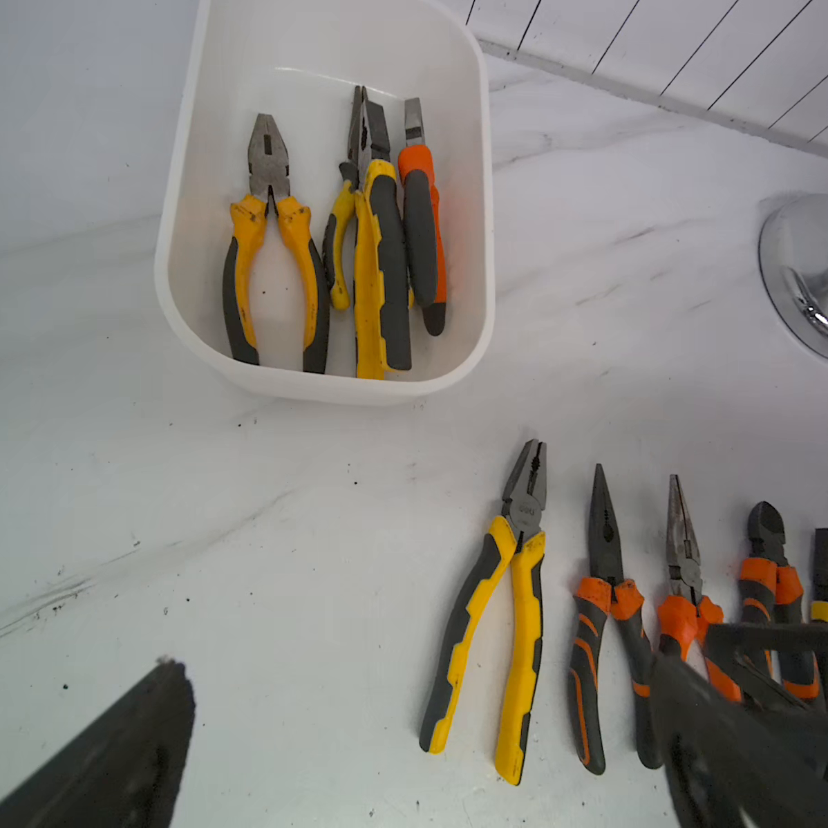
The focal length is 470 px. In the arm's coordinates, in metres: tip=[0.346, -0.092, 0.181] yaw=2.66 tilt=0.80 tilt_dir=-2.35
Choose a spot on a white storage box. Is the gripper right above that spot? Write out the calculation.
White storage box: pixel (280, 57)
Spot straight below the gripper: (316, 606)
Gap right in the picture ~ -0.042 m
Gap up in the picture ~ 0.327 m
Picture right, in the arm's axes = (cos(yaw), sin(yaw)) = (cos(2.66), sin(2.66)) = (-0.886, 0.463)
Picture up, in the arm's axes = (-sin(yaw), cos(yaw)) = (-0.463, -0.886)
Move = gap right * picture right + gap up * picture up = -0.042 * (-0.886, 0.463) + 0.327 * (-0.463, -0.886) = (-0.114, -0.309) m
Target = tip + move = (0.346, -0.092) + (-0.114, -0.309) = (0.232, -0.401) m
Distance to move = sqrt((-0.114)**2 + (-0.309)**2) = 0.329 m
Lined up (within 0.02 m)? 0.329 >= 0.02, so no
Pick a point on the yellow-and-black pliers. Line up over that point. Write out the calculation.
Yellow-and-black pliers: pixel (515, 538)
Spot straight below the gripper: (316, 606)
Gap right in the picture ~ 0.113 m
Gap up in the picture ~ 0.033 m
Picture right, in the arm's axes = (cos(yaw), sin(yaw)) = (cos(2.66), sin(2.66)) = (-0.886, 0.463)
Picture up, in the arm's axes = (-sin(yaw), cos(yaw)) = (-0.463, -0.886)
Move = gap right * picture right + gap up * picture up = 0.113 * (-0.886, 0.463) + 0.033 * (-0.463, -0.886) = (-0.115, 0.023) m
Target = tip + move = (0.346, -0.092) + (-0.115, 0.023) = (0.231, -0.069) m
Distance to move = sqrt((-0.115)**2 + 0.023**2) = 0.117 m
Lined up before moving (within 0.02 m)? 0.117 >= 0.02, so no
